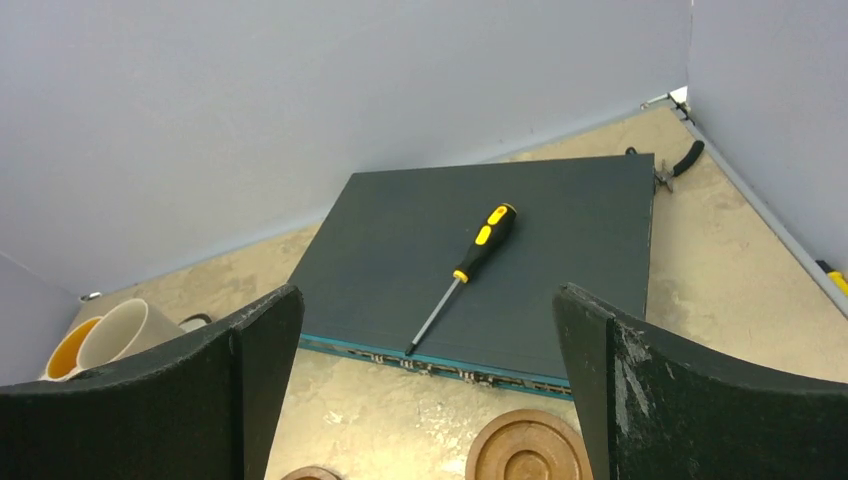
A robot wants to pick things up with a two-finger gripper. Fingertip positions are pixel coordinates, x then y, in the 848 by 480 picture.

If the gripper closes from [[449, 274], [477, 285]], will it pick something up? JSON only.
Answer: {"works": true}

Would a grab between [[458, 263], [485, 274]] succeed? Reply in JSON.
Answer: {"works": true}

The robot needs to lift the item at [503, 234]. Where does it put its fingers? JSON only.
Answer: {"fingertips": [[452, 272], [478, 283]]}

